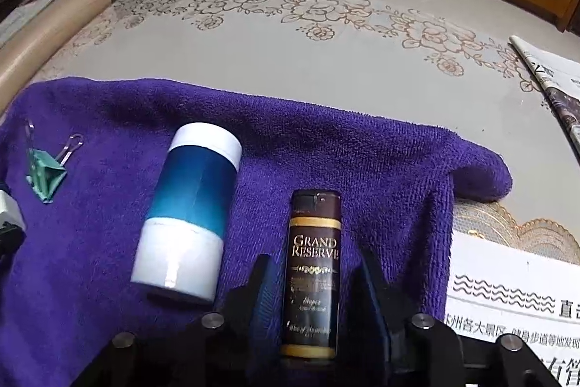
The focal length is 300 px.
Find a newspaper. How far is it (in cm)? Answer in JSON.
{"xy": [524, 298], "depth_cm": 12.3}
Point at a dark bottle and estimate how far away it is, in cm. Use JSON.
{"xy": [312, 263], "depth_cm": 12.3}
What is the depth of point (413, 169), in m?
0.12
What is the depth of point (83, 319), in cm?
11.1
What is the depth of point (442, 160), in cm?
11.6
